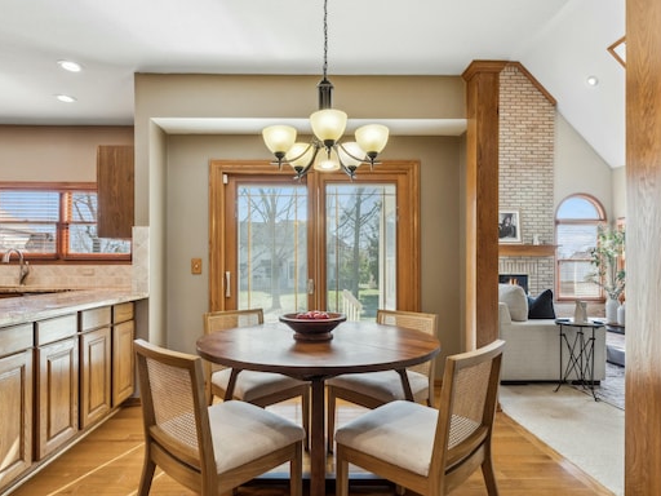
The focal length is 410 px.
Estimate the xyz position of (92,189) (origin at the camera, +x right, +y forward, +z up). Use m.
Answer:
(-2.49, 4.29, 0.61)

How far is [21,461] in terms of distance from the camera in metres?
1.98

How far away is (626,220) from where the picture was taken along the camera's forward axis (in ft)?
5.57

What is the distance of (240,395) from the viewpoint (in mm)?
2205

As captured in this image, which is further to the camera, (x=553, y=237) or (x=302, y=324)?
(x=553, y=237)

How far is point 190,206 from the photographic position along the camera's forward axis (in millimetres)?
3652

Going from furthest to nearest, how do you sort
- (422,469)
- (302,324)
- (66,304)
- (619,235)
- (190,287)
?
(619,235) > (190,287) > (66,304) > (302,324) > (422,469)

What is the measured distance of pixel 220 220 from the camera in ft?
12.0

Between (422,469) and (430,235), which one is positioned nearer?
(422,469)

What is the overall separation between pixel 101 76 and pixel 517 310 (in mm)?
4091

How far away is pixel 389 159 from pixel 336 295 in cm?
132

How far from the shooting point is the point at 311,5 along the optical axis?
7.86 feet

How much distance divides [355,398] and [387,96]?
2290 millimetres

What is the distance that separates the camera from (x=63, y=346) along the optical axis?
230 cm

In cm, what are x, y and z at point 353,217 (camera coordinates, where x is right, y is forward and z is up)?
(21, 382, 28)

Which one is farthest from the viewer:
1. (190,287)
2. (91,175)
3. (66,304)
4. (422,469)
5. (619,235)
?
(619,235)

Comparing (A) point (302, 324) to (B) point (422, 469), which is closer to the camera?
(B) point (422, 469)

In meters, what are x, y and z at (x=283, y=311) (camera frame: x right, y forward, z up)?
(-0.44, 3.81, -0.60)

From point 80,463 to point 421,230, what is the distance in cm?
300

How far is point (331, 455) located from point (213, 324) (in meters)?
1.06

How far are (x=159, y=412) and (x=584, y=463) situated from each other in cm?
232

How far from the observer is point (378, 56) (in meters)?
2.98

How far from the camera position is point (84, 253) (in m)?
4.26
